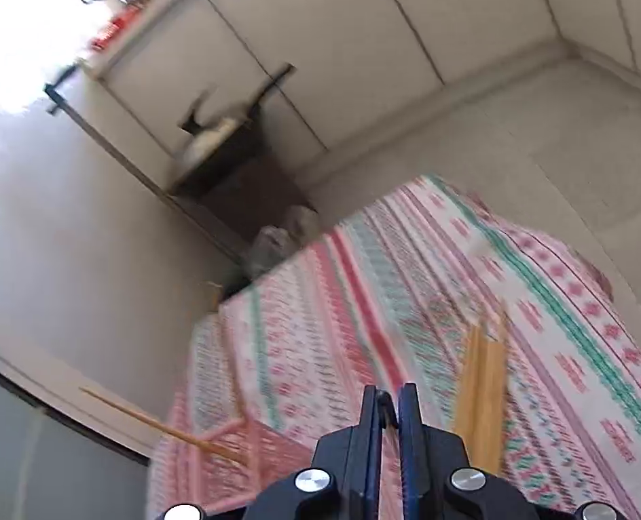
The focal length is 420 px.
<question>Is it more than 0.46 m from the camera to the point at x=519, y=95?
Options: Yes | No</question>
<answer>Yes</answer>
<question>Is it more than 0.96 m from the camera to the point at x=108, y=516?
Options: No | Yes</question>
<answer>No</answer>
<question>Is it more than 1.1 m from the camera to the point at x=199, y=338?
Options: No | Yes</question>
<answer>No</answer>
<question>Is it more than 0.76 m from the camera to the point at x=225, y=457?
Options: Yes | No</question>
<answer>No</answer>
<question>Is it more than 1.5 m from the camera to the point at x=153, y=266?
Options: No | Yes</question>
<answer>No</answer>
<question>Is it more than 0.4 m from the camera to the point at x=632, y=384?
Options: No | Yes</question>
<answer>No</answer>
